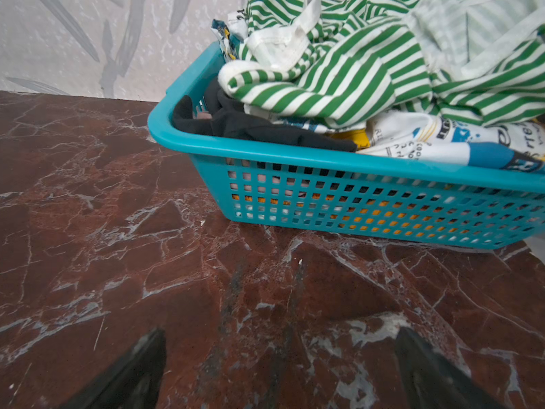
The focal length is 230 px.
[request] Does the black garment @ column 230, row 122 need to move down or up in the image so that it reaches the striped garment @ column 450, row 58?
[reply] up
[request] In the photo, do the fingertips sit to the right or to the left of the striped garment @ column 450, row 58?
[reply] left
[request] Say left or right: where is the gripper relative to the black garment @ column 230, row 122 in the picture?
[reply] right
